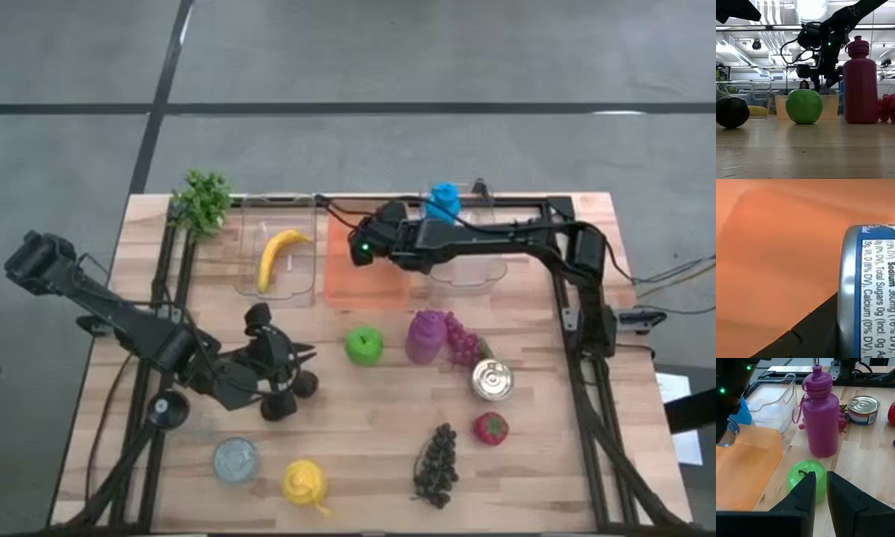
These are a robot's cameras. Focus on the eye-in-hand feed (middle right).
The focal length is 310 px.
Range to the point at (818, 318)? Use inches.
3.2 inches

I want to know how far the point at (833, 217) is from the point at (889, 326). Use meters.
0.158 meters

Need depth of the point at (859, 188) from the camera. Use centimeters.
21.8 centimeters

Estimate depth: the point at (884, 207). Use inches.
8.6 inches

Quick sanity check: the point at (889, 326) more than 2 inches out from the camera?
yes

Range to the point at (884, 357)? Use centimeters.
7.4 centimeters

